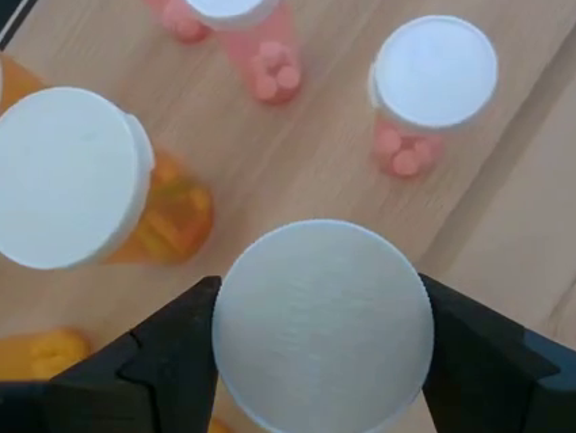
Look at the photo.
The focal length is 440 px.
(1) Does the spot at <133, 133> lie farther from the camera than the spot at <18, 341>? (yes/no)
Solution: No.
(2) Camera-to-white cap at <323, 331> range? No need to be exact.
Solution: Roughly 87 millimeters.
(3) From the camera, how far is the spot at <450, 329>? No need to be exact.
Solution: Roughly 81 millimeters.
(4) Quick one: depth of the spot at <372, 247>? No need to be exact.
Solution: Roughly 90 millimeters.
